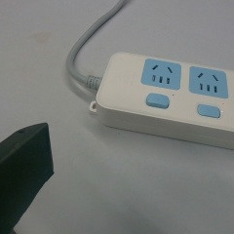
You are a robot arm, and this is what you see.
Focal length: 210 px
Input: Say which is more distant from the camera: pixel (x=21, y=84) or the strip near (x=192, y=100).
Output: pixel (x=21, y=84)
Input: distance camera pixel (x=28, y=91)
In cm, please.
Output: 21.6 cm
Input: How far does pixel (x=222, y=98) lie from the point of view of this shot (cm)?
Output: 17.4 cm
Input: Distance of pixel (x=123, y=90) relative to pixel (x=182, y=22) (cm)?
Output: 18.0 cm
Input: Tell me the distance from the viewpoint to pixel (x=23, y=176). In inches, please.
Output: 2.9 in
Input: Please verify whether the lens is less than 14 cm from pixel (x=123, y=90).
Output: nope
